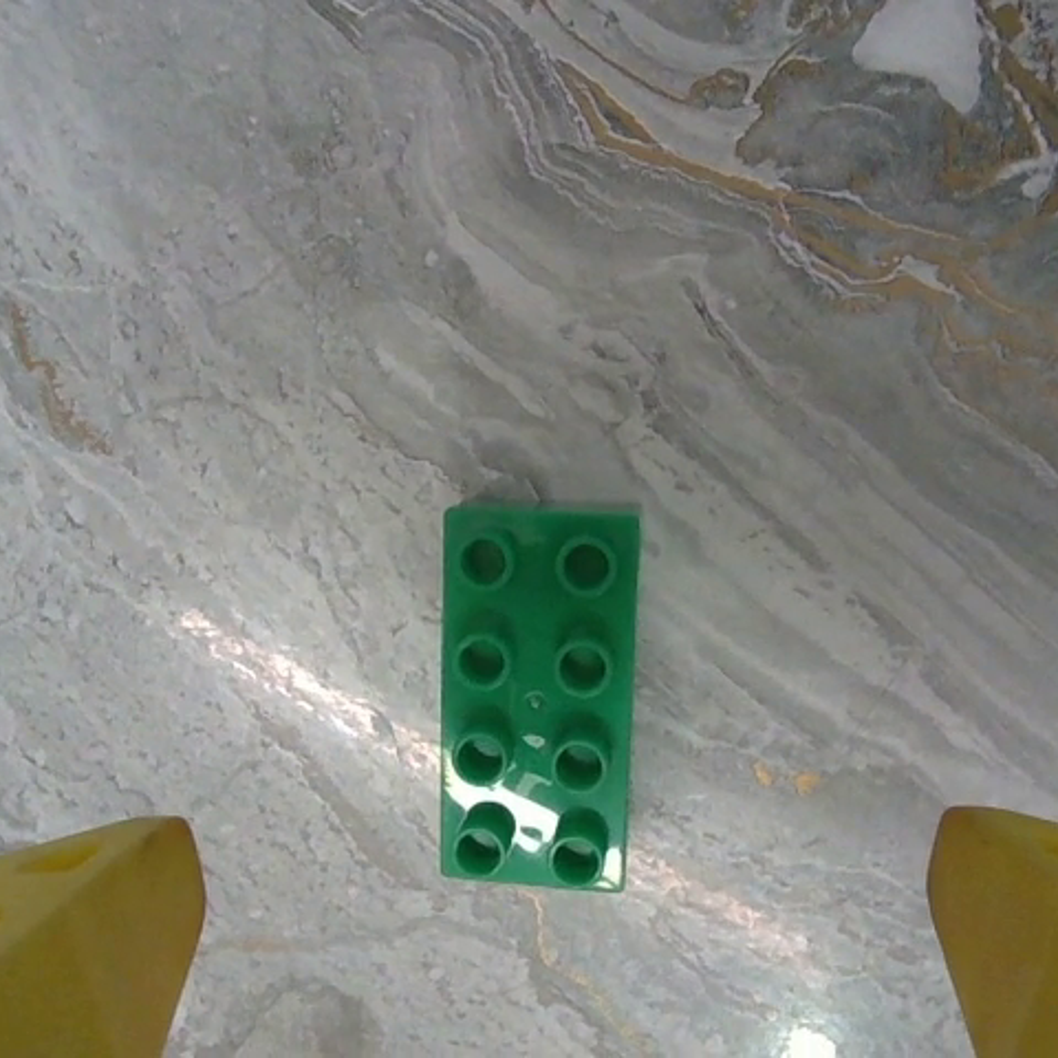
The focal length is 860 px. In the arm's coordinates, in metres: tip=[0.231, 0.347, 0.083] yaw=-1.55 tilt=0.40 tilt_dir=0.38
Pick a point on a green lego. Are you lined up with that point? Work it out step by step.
Green lego: pixel (538, 578)
Going straight down, the gripper lands at: (607, 728)
Gap right in the picture: about -0.010 m
Gap up in the picture: about 0.024 m
Picture right, in the arm's axes = (cos(yaw), sin(yaw)) = (cos(-1.55), sin(-1.55)) = (0.021, -1.000)
Picture up, in the arm's axes = (-sin(yaw), cos(yaw)) = (1.000, 0.021)
Move = gap right * picture right + gap up * picture up = -0.010 * (0.021, -1.000) + 0.024 * (1.000, 0.021) = (0.024, 0.011) m
Target = tip + move = (0.231, 0.347) + (0.024, 0.011) = (0.255, 0.358) m
Length of the move = sqrt(0.024^2 + 0.011^2) = 0.026 m
Lined up (within 0.02 m)? 0.026 >= 0.02, so no
